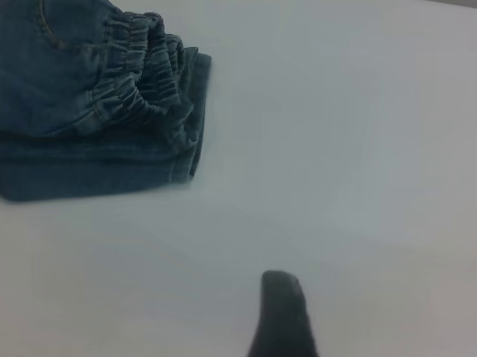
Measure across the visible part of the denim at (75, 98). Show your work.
Real span ≈ 20.6 cm
Edges: (40, 198), (109, 2)
Span in the image = √((109 − 40)² + (198 − 2)²) = 208 px
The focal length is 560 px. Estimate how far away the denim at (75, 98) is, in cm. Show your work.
Distance = focal length × real span / span in the image = 560 × 20.6 / 208 = 55.5 cm
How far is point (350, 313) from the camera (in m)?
0.47
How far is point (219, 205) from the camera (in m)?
0.53
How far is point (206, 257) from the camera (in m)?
0.50
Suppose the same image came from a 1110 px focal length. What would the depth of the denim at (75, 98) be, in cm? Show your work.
Distance = focal length × real span / span in the image = 1110 × 20.6 / 208 = 109.9 cm
